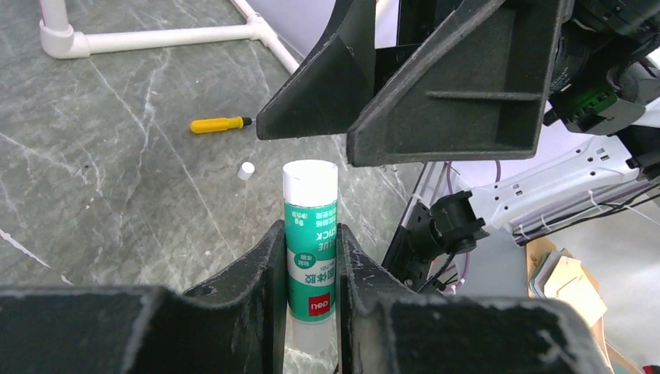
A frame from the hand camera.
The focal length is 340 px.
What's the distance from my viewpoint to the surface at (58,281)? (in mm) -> The depth is 339 millimeters.
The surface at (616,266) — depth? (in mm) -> Roughly 986 millimeters from the viewpoint.
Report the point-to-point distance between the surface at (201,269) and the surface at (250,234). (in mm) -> ~83 millimeters
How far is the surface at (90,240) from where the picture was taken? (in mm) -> That's 372 millimeters.
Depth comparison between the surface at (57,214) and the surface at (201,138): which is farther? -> The surface at (201,138), it's more distant.
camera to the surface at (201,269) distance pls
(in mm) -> Somewhere near 416 millimeters.
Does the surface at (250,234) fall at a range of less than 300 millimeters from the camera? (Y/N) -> N
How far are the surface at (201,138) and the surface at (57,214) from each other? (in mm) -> Straight line: 207 millimeters.
